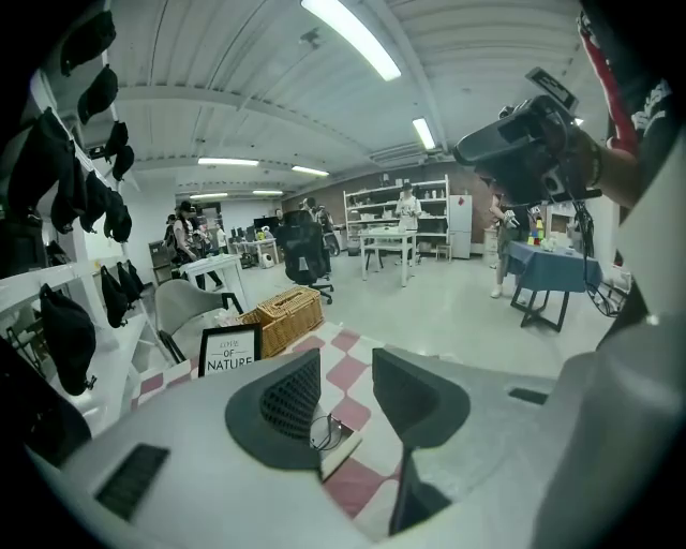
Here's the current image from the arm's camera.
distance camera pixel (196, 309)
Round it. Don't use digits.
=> eighty-one centimetres
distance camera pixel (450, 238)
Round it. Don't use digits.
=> three hundred thirty-five centimetres
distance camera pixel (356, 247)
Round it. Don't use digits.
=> four hundred sixty-nine centimetres
